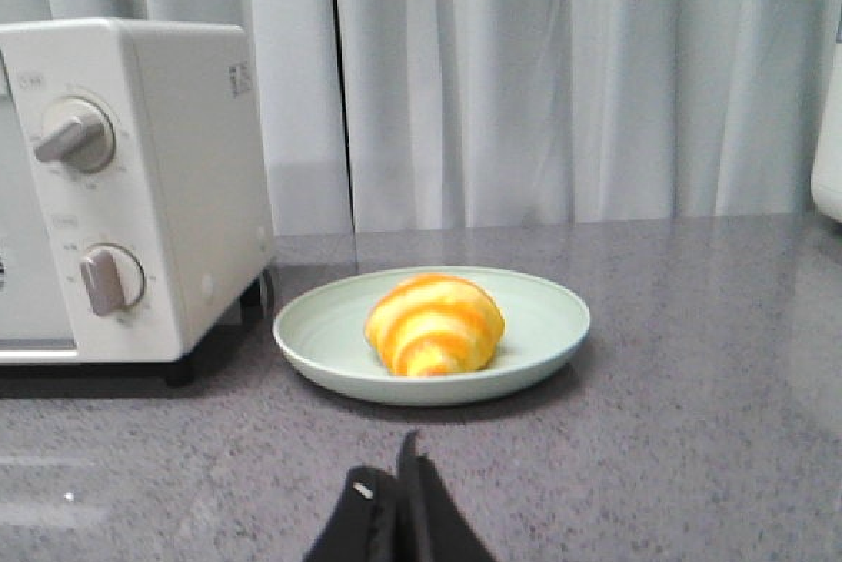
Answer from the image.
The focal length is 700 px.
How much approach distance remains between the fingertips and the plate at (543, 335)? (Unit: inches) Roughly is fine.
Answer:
13 inches
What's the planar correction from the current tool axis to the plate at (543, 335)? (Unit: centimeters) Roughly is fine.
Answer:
right 10 centimeters, then down 9 centimeters
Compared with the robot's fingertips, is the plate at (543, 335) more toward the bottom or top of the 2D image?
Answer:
top
